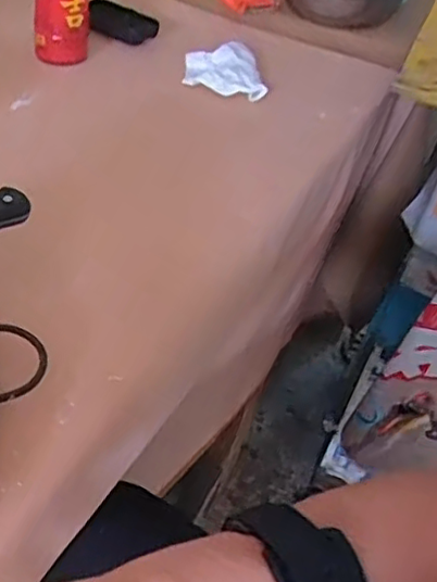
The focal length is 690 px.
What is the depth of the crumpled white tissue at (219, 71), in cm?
80.0
